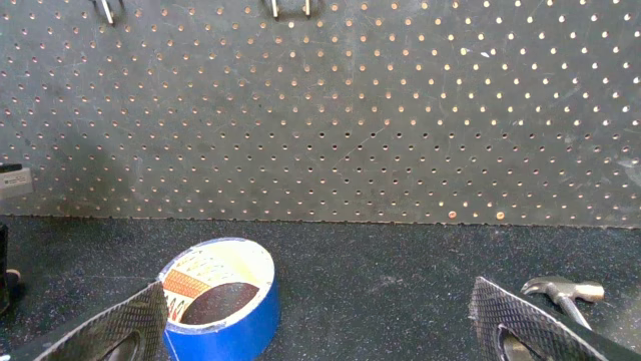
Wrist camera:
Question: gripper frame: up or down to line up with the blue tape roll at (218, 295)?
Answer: down

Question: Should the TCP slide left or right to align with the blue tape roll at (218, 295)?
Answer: left

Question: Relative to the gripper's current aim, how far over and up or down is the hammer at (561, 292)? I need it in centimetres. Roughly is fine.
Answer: 19 cm to the right and 13 cm down

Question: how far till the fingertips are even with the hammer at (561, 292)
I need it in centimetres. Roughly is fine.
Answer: about 12 cm

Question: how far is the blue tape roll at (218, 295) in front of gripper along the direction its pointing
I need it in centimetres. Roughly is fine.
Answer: about 13 cm

